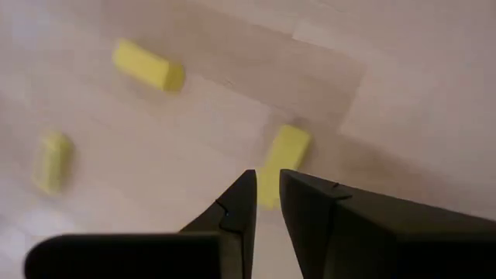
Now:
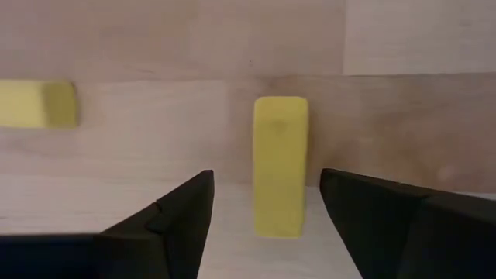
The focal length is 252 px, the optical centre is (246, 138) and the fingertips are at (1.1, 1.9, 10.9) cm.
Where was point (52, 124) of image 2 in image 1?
[166, 89]
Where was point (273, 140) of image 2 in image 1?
[281, 150]
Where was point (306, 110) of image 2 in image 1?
[306, 142]
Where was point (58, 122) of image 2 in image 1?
[169, 89]
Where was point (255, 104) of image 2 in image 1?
[281, 127]
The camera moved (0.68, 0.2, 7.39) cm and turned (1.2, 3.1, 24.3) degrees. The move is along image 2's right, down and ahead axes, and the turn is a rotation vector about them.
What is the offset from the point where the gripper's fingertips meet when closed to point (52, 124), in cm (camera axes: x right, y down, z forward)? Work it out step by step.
Match in image 1: (166, 89)
Lens distortion: small
Corrected for the turn = (166, 89) rotated by (-1.2, -3.1, -24.3) degrees = (139, 134)
Disparity in x = 139 − 52 = 87 px
Pixels from centre = 139 − 246 = -107 px
Depth = (focal length × move right − pixels from centre × move ahead) / disparity = (252 × 0.68 − (-107) × 7.39) / 87 = (171.36 − (-790.73)) / 87 = 962.09 / 87 = 11.1 cm
Right of the camera ≈ -8.7 cm
Down from the camera ≈ -0.6 cm
Offset = (right, down, depth) − fingertips = (-8.7, -0.6, 11.1) − (1.1, 1.9, 10.9) = (-9.8, -2.5, 0.2) cm
Would the fingertips close on that exact spot? no
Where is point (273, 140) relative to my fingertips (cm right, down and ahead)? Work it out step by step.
Match in image 1: (281, 150)
Lens distortion: small
Corrected for the turn = (281, 150) rotated by (-1.2, -3.1, -24.3) degrees = (271, 142)
Disparity in x = 271 − 273 = -2 px, too small to triangulate
Depth ≈ 9.7 cm
Right of the camera = (x − centre x) × depth / focal length = (273 − 246) × 9.7 / 252 = 1.0 cm
Down from the camera = (y − centre y) × depth / focal length = (140 − 138) × 9.7 / 252 = 0.1 cm
Offset = (right, down, depth) − fingertips = (1.0, 0.1, 9.7) − (1.1, 1.9, 10.9) = (-0.1, -1.8, -1.2) cm
Would the fingertips close on that exact spot? no
